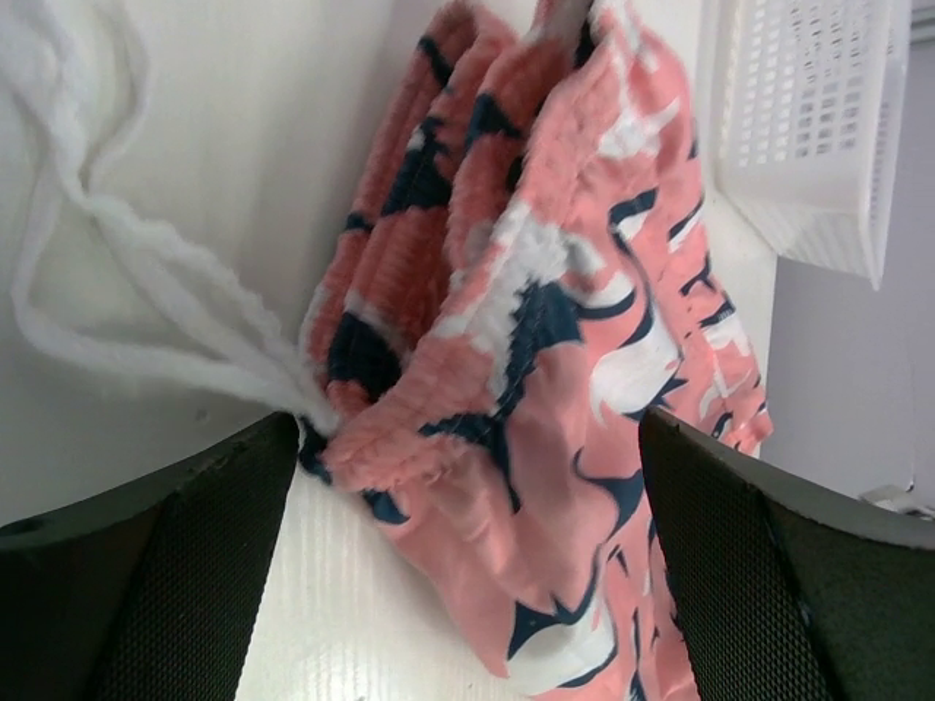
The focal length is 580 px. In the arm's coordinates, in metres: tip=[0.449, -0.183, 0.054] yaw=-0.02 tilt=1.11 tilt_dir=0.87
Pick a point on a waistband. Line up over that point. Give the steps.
Waistband: pixel (382, 438)
Where the gripper would land: (458, 420)
Offset right in the picture ~ -0.018 m
Offset up in the picture ~ -0.002 m
Picture right, in the arm's axes = (cos(yaw), sin(yaw)) = (cos(-0.02), sin(-0.02)) = (1.000, -0.020)
Picture up, in the arm's axes = (-sin(yaw), cos(yaw)) = (0.020, 1.000)
Move = offset right * picture right + offset up * picture up = -0.018 * (1.000, -0.020) + (-0.002) * (0.020, 1.000) = (-0.018, -0.002) m
Target = tip + move = (0.449, -0.183) + (-0.018, -0.002) = (0.431, -0.185) m
Length of the move = sqrt((-0.018)**2 + (-0.002)**2) = 0.018 m
Lined up to begin with (within 0.02 m)? 0.018 < 0.02, so yes
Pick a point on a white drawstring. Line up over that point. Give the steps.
White drawstring: pixel (132, 278)
Where the gripper would land: (458, 420)
Offset right in the picture ~ -0.061 m
Offset up in the picture ~ 0.037 m
Picture right, in the arm's axes = (cos(yaw), sin(yaw)) = (cos(-0.02), sin(-0.02)) = (1.000, -0.020)
Picture up, in the arm's axes = (-sin(yaw), cos(yaw)) = (0.020, 1.000)
Move = offset right * picture right + offset up * picture up = -0.061 * (1.000, -0.020) + 0.037 * (0.020, 1.000) = (-0.060, 0.038) m
Target = tip + move = (0.449, -0.183) + (-0.060, 0.038) = (0.389, -0.145) m
Length of the move = sqrt((-0.060)**2 + 0.038**2) = 0.071 m
Lined up to begin with (within 0.02 m)? 0.071 >= 0.02, so no
